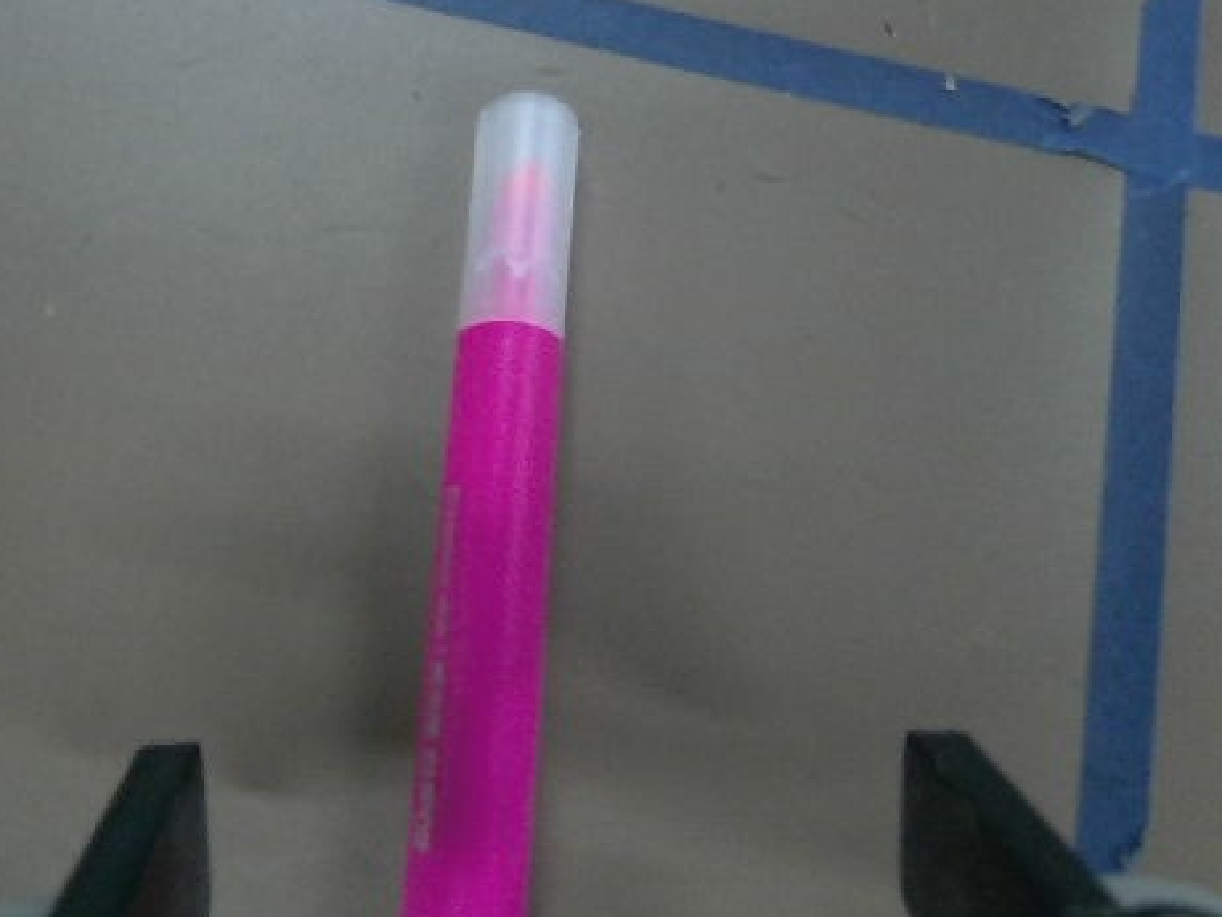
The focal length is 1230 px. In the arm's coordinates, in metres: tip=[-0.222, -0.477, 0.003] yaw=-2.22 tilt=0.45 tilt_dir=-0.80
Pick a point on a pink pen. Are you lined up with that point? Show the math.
Pink pen: at (483, 685)
Going straight down, the gripper lands at: (546, 777)
Gap right in the image: about -0.008 m
Gap up in the image: about 0.011 m
Image right, in the arm's axes = (cos(yaw), sin(yaw)) = (cos(-2.22), sin(-2.22)) = (-0.605, -0.797)
Image up, in the arm's axes = (-sin(yaw), cos(yaw)) = (0.797, -0.605)
Move = gap right * image right + gap up * image up = -0.008 * (-0.605, -0.797) + 0.011 * (0.797, -0.605) = (0.014, 0.000) m
New position = tip + move = (-0.222, -0.477) + (0.014, 0.000) = (-0.208, -0.477) m
Length of the move = sqrt(0.014^2 + 0.000^2) = 0.014 m
Lined up (within 0.02 m)? 0.014 < 0.02, so yes
